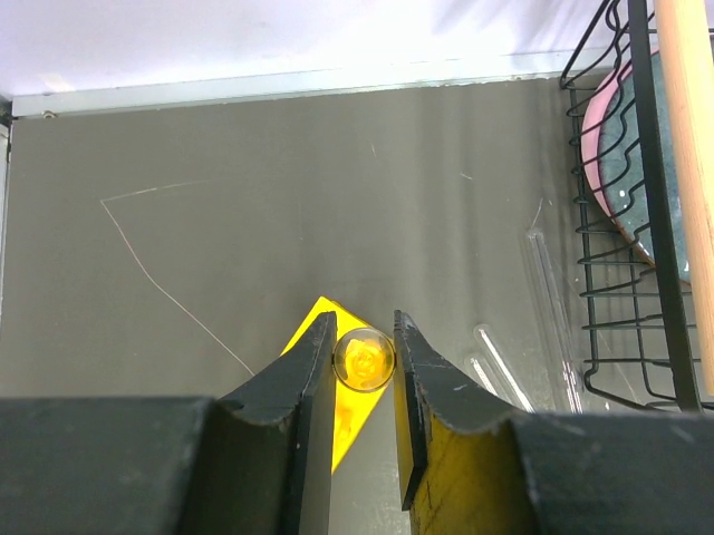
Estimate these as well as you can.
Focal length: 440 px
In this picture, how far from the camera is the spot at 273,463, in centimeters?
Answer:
5.2 cm
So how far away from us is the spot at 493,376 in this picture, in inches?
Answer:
14.2 in
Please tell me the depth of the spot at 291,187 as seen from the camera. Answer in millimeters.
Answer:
396 mm
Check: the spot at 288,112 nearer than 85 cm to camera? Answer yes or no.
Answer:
yes
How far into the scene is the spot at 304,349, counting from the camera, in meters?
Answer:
0.109 m
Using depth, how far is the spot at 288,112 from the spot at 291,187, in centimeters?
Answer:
7.6 cm
